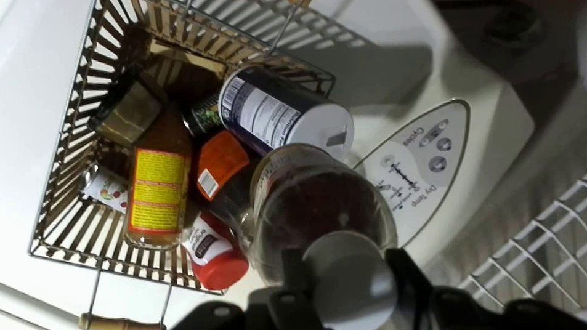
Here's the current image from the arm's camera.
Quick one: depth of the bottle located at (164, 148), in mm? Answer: 520 mm
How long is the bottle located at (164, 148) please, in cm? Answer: 16.6 cm
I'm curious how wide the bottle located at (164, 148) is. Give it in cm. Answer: 6.2 cm
